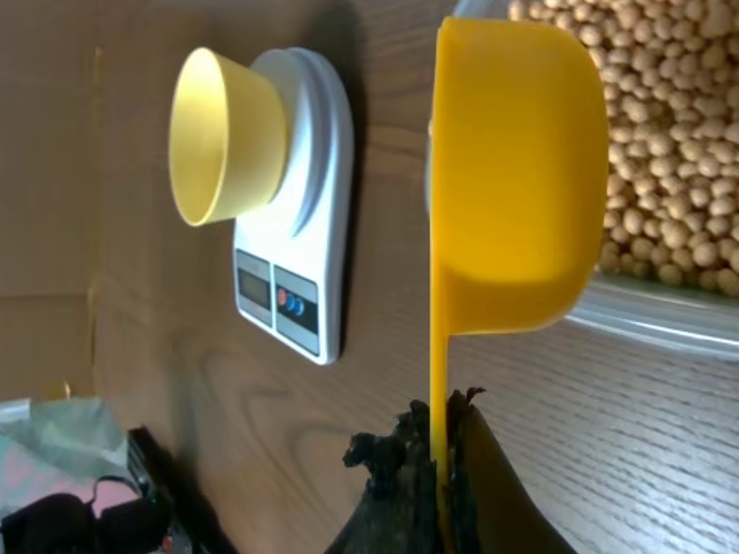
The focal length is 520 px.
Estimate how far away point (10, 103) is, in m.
0.906
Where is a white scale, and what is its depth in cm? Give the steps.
Pixel: (292, 234)
Opposite edges: (283, 341), (303, 50)
Size in the image = sqrt((303 - 283)^2 + (341 - 50)^2) = 292 px
Physical size ≈ 21.5 cm
Depth = focal length * physical size / size in the image = 520 * 21.5 / 292 = 38.3 cm
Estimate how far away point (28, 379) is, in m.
0.989
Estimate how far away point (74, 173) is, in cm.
98.1
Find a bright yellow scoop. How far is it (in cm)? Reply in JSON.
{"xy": [520, 129], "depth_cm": 8.4}
